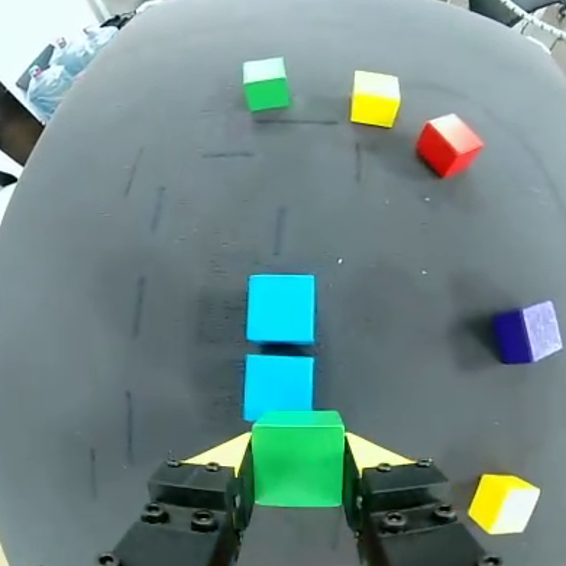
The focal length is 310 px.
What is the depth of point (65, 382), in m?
0.16
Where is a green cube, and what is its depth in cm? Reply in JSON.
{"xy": [262, 75], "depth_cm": 15.9}
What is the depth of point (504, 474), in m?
0.15
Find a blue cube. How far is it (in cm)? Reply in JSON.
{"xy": [281, 300], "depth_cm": 13.7}
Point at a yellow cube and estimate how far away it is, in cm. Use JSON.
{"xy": [375, 94], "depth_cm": 15.3}
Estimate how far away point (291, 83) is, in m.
0.19
